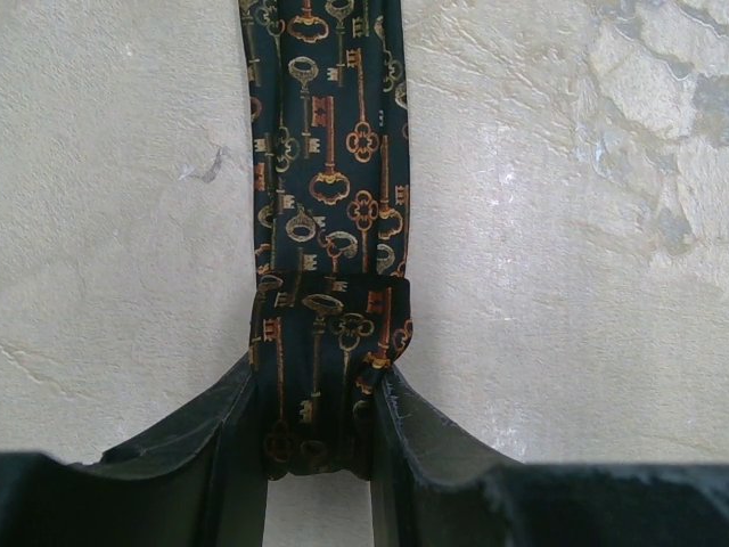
From this vantage point, how far off is the point at (563,130)? A rough figure will do. 16 centimetres.
what depth is the point at (228,210) at
A rough figure will do. 15 centimetres.
So how far away from us is the point at (695,416) in this picture? A rough figure will do. 17 centimetres.
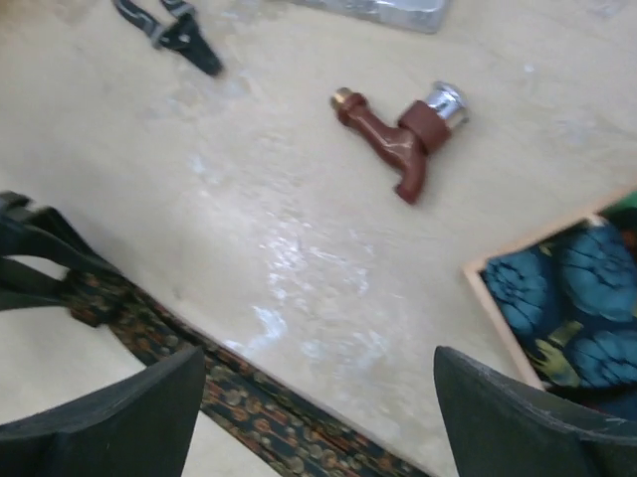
From this vantage point, how far off is the point at (629,69)? A rough figure will do. 31 centimetres.
what depth is the point at (382,32) at
A rough figure will do. 37 centimetres.
So how far away from us is the point at (248,331) in this picture? A rough figure will do. 34 centimetres.
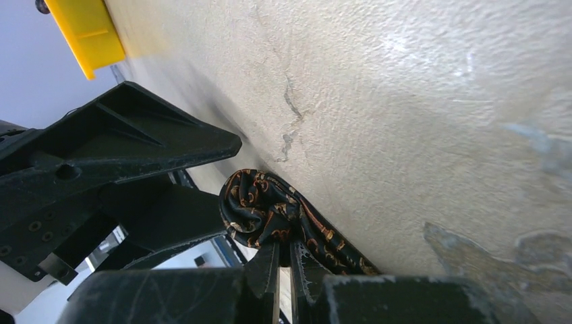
From this vantage point, how far off is the point at (517,250)? A rough figure will do. 6 centimetres.
what depth is the point at (192,190) at
A rough figure will do. 22 centimetres.
So how far away from us is the point at (141,212) in this picture? A rough figure will do. 21 centimetres.
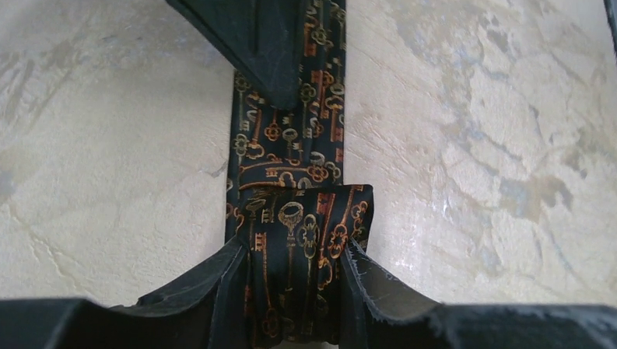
From this vantage point, how far off is the point at (581,101)? A rough figure will do. 23 centimetres.
what depth is the point at (545,260) at
A rough figure will do. 18 centimetres.
So how far away from us is the point at (330,179) in this picture? A rough figure will do. 18 centimetres.
